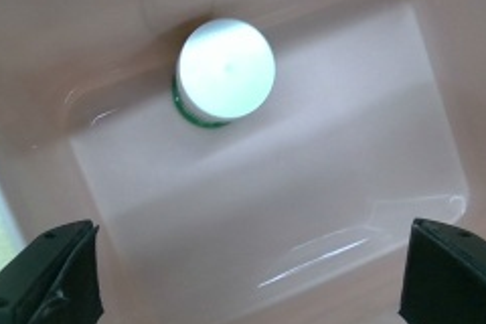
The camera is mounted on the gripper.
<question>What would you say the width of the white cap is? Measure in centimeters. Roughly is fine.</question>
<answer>4 cm.</answer>
